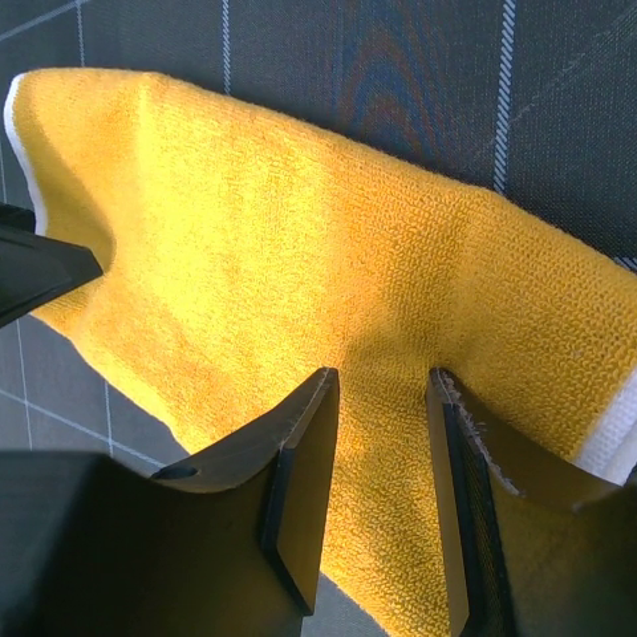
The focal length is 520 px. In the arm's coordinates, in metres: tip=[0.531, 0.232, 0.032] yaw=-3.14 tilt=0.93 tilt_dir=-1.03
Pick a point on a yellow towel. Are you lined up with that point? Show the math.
Yellow towel: at (267, 248)
Spot straight below the gripper: (387, 379)
Offset right in the picture ≈ -0.046 m
Offset up in the picture ≈ 0.038 m
Picture right, in the arm's axes = (cos(yaw), sin(yaw)) = (cos(-3.14), sin(-3.14)) = (-1.000, -0.002)
Picture up, in the arm's axes = (-sin(yaw), cos(yaw)) = (0.002, -1.000)
Move = offset right × picture right + offset up × picture up = -0.046 × (-1.000, -0.002) + 0.038 × (0.002, -1.000) = (0.046, -0.038) m
Goal = tip + move = (0.531, 0.232) + (0.046, -0.038) = (0.577, 0.194) m
Length of the move = √(0.046² + (-0.038)²) = 0.060 m
Lined up (within 0.02 m)? 0.060 ≥ 0.02, so no
